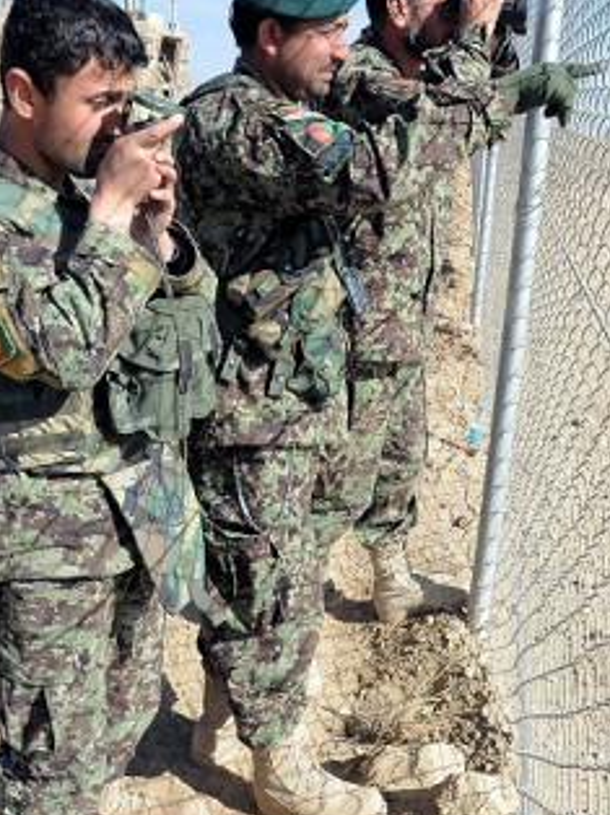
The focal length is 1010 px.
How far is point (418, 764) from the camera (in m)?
2.558
